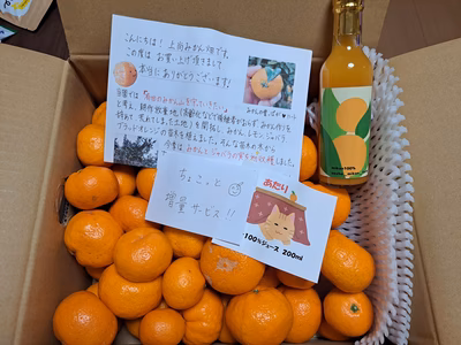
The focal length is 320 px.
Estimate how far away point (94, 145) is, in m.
0.345
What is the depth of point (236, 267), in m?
0.315
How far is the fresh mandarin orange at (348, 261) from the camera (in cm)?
34.7
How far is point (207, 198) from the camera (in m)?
0.334
